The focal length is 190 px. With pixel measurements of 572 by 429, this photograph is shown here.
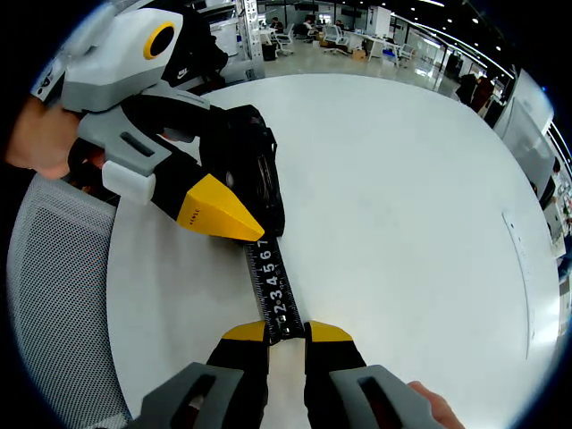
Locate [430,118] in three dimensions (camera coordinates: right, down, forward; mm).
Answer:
(281, -216, 245)

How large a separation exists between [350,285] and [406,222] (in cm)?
8.3

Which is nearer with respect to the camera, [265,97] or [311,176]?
[311,176]

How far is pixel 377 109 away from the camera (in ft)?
0.806

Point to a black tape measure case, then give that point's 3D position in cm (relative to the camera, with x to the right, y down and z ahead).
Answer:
(251, 170), at (-2.4, -3.9, 12.3)

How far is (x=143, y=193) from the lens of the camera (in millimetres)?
81

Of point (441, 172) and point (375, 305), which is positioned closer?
point (375, 305)

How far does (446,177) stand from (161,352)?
378 mm

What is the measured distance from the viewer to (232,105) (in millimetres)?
287

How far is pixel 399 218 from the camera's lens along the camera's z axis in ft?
0.519

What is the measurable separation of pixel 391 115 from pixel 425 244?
0.737ft

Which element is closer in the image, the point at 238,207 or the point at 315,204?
the point at 238,207

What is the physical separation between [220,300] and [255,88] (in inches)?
15.70

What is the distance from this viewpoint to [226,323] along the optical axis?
0.129m

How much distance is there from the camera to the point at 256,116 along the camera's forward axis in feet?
0.412

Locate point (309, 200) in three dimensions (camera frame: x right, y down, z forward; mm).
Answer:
(20, -25, 172)

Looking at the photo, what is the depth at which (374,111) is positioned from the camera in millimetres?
242

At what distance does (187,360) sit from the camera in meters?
0.114
